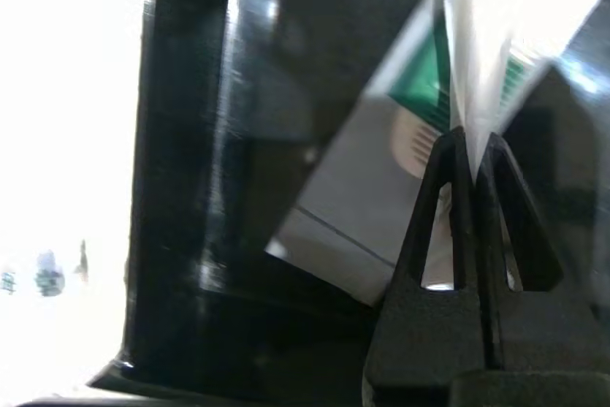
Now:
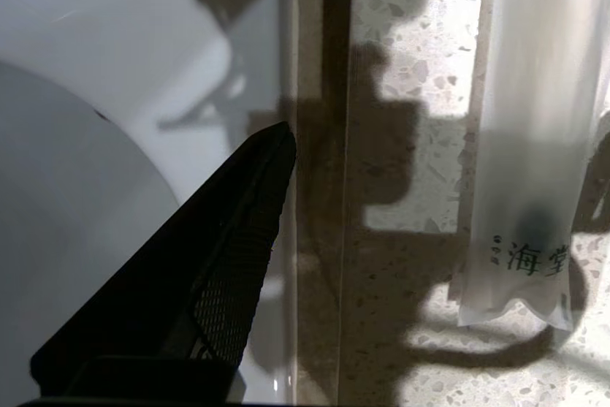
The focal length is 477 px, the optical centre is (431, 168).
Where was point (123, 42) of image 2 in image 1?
out of view
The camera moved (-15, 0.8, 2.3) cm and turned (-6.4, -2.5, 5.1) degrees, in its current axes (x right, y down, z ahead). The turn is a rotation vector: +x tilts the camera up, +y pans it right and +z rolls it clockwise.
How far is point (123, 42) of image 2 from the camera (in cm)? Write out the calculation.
Match in image 1: out of view, so can't triangulate
Depth by eye: about 35.1 cm
